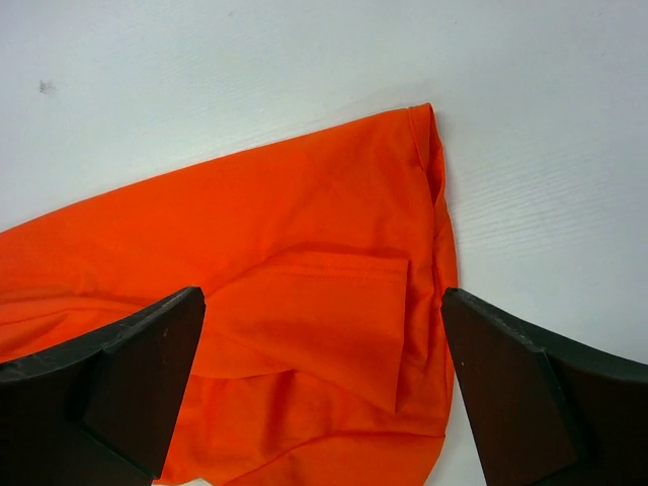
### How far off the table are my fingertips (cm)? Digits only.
14.9

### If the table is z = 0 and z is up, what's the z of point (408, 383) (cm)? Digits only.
1.7

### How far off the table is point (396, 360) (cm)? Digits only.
3.2

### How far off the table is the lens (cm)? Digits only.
29.3

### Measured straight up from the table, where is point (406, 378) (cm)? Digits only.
1.9

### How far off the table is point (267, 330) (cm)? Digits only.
2.8

